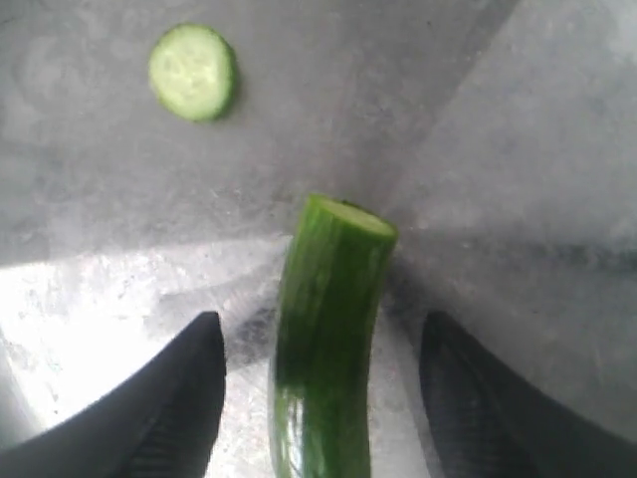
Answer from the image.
Based on this wrist cam shot, is the plate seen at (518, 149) left of where the TCP is now? Reply YES or NO.
=> NO
What planar move lines the claw up with the vegetable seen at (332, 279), no forward motion?
=> right by 2 mm; up by 20 mm
Please tell me the depth of the vegetable as seen from the camera.
=> about 111 mm
